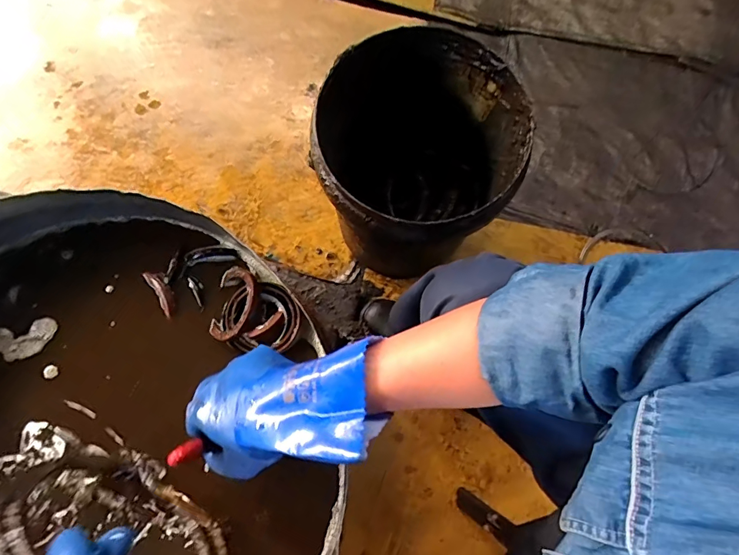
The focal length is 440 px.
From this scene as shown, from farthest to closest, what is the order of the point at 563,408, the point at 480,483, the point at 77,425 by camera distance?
1. the point at 480,483
2. the point at 77,425
3. the point at 563,408

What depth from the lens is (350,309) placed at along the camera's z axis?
0.788 metres

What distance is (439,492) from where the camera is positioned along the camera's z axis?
2.515 ft

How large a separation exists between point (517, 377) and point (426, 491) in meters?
0.531

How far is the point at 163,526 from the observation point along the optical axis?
1.585 ft

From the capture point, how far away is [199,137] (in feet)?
2.954

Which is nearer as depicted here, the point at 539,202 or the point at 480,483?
the point at 480,483

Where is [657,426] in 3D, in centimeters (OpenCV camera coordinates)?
(16.4, 8.5, 25.2)

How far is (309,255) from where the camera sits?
32.93 inches

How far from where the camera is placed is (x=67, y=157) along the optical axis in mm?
903

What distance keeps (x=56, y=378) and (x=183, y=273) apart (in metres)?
0.185

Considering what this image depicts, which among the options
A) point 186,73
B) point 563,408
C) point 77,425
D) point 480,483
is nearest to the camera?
point 563,408

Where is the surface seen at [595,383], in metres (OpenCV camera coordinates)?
(0.147, 0.069, 0.289)

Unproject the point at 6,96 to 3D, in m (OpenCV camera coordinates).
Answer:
(-0.797, -0.397, 0.975)

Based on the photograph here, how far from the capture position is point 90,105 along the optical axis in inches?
37.20

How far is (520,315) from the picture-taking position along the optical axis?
32.2 cm

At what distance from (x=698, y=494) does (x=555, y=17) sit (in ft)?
3.071

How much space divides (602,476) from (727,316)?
0.373ft

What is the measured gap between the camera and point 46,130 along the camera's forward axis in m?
0.920

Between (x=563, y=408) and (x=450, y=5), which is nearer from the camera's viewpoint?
(x=563, y=408)

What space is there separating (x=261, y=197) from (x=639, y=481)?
2.489 feet

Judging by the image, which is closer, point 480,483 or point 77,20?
point 480,483

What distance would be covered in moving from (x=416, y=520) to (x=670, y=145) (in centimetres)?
88.4
